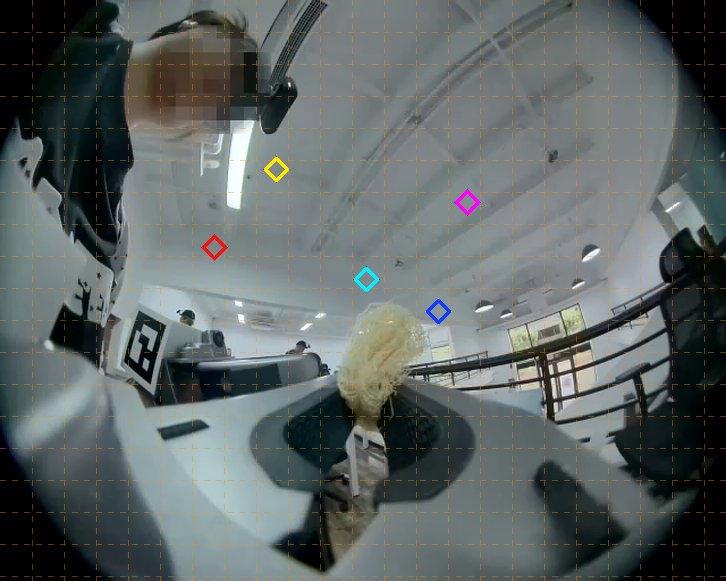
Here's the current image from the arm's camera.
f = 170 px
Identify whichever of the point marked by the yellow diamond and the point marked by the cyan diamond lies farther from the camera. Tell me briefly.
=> The point marked by the cyan diamond, I'd say.
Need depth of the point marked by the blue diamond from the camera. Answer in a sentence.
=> The depth is 5.61 metres.
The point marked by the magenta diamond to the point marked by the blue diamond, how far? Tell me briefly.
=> Just about 3.67 metres.
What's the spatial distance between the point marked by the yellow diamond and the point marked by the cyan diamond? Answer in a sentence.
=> My estimate is 2.96 metres.
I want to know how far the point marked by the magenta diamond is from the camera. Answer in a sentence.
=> I'd say 3.03 metres.
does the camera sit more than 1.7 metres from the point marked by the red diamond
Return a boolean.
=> True
